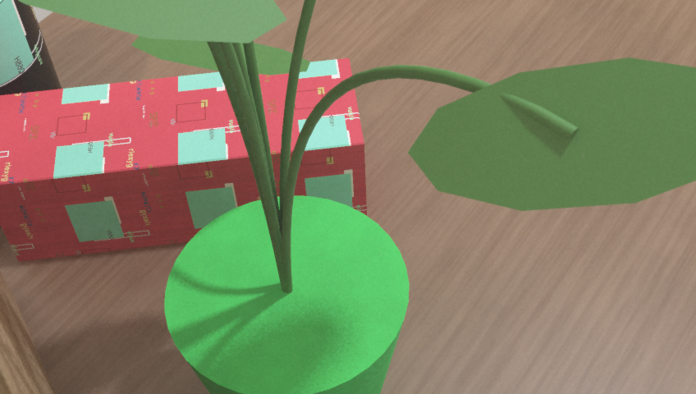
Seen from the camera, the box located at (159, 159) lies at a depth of 22.2 in.
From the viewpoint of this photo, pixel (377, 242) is 18.8 in away.
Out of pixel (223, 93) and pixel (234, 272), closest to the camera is pixel (234, 272).
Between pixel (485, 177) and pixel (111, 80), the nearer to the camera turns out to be pixel (485, 177).
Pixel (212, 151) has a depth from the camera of 22.3 in.
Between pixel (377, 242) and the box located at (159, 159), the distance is 6.2 in.
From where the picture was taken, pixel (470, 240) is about 23.9 in away.
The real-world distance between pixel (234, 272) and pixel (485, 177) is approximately 9.4 in.
